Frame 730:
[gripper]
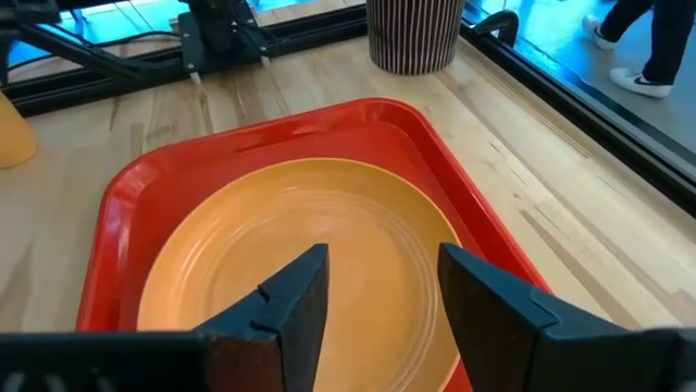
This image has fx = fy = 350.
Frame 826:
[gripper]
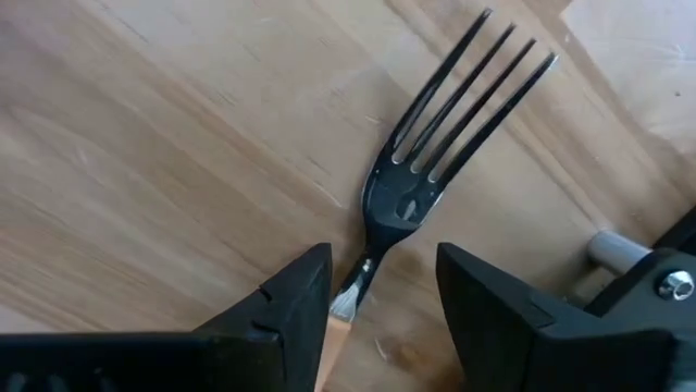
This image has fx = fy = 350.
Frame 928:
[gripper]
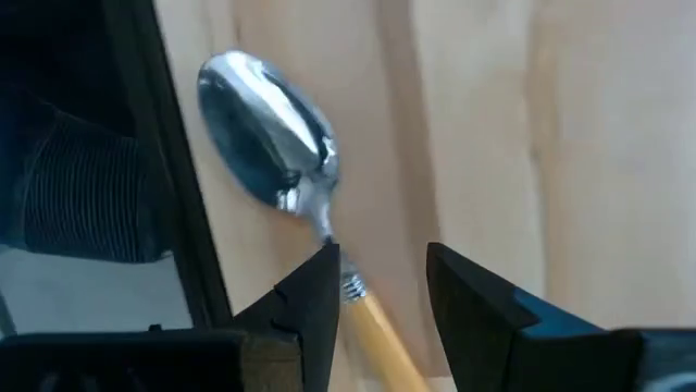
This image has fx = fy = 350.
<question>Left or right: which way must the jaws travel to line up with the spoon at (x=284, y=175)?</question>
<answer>left</answer>
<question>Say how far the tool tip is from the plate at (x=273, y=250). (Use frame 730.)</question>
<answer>~224 mm</answer>
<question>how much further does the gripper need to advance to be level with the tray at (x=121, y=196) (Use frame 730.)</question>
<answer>~235 mm</answer>
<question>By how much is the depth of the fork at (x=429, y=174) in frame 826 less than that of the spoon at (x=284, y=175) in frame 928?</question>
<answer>29 mm</answer>
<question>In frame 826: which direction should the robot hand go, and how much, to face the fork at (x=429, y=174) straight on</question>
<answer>12 mm to the right / 26 mm up</answer>
